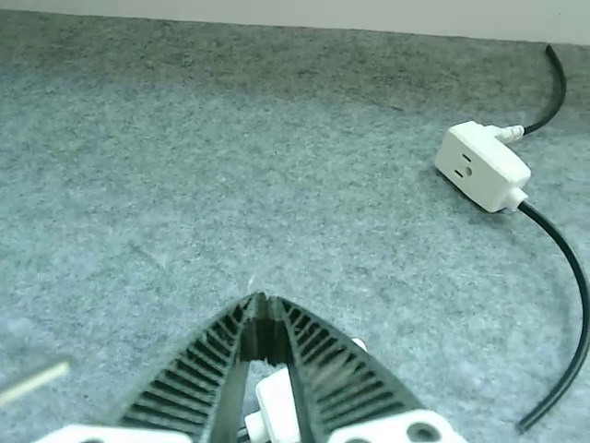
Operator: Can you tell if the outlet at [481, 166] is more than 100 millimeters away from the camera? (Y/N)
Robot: Y
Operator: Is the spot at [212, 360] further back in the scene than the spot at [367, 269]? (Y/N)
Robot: N
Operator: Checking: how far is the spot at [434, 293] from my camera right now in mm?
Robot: around 291 millimeters
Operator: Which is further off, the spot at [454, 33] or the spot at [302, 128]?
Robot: the spot at [454, 33]
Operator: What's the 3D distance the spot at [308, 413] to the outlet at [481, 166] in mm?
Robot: around 289 millimeters
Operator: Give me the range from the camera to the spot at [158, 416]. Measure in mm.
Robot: around 79 millimeters
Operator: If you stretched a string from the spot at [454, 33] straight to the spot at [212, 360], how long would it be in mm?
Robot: around 501 millimeters
